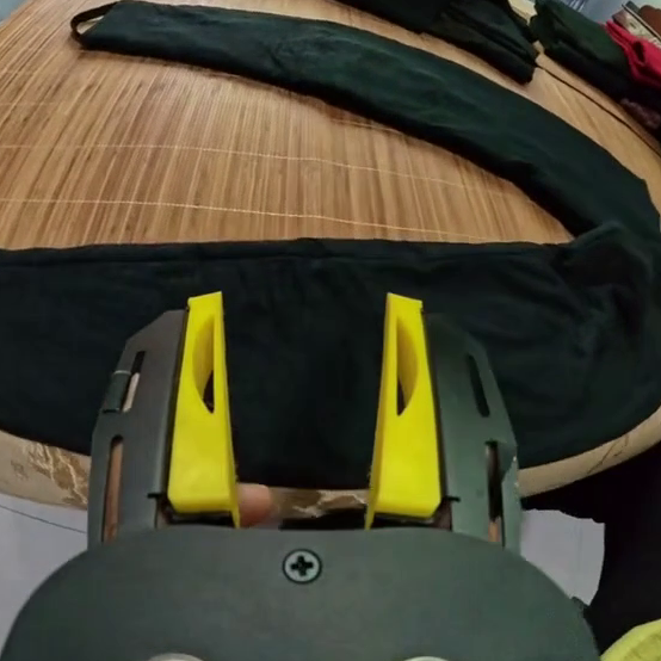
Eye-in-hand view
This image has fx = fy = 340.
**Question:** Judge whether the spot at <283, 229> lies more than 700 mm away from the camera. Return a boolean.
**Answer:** False

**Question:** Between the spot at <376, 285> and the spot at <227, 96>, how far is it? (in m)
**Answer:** 0.293

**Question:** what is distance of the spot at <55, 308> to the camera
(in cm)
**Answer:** 21.5

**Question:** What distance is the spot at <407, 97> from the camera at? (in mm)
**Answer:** 370

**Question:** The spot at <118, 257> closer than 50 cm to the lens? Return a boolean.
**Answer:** True

